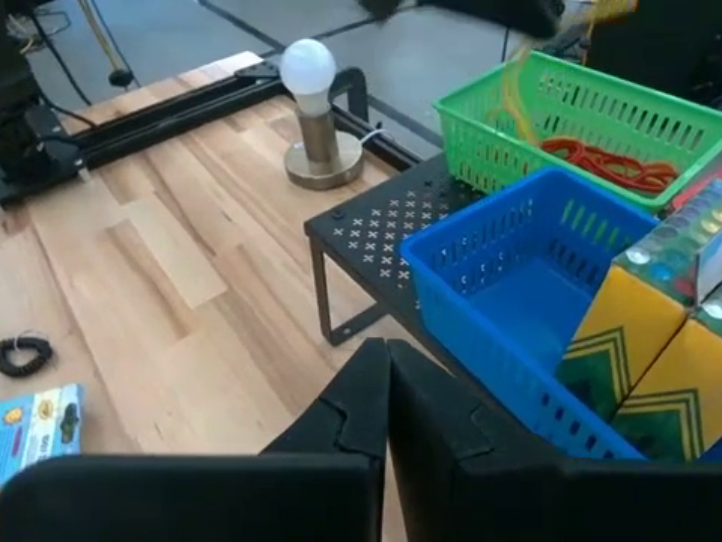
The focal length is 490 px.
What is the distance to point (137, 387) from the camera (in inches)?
15.86

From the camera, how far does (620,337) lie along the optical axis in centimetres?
16.8

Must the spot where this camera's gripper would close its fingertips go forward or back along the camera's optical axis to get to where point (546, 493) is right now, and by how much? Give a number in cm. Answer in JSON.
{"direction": "back", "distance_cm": 7.1}

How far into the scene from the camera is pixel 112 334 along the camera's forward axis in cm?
44.1

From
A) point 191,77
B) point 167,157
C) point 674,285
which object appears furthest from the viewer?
point 191,77

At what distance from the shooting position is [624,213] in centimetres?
24.3

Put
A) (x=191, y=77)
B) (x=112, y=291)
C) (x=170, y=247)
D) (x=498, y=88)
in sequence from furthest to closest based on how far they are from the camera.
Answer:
(x=191, y=77)
(x=170, y=247)
(x=112, y=291)
(x=498, y=88)

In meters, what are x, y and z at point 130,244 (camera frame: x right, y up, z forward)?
(-0.253, 0.029, 0.524)

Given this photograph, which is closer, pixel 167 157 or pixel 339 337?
pixel 339 337

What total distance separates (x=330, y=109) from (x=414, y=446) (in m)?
0.516

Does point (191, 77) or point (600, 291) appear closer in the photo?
point (600, 291)

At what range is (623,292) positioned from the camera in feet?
0.524

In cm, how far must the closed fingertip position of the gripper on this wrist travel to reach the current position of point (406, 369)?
2.3

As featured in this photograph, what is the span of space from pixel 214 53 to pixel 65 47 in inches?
38.28

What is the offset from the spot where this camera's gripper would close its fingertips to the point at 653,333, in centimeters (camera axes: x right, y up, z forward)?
(8.6, -0.1, 4.7)

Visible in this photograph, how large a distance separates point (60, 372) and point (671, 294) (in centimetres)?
45.2

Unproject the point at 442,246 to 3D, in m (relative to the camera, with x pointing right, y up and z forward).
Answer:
(0.040, 0.012, 0.240)

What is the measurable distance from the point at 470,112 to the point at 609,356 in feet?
0.737

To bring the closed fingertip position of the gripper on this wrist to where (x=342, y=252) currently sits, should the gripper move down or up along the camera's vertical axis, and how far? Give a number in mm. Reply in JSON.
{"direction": "up", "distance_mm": 31}

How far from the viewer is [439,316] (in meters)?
0.233

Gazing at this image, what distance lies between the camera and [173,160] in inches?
24.95

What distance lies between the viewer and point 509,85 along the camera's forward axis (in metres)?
0.368

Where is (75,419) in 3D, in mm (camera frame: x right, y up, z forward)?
(-215, -111, 357)

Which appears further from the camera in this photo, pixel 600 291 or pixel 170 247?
pixel 170 247

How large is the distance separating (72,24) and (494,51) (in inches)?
110.25

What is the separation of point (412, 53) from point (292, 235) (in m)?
2.589

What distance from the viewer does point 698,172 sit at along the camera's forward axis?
0.856 feet
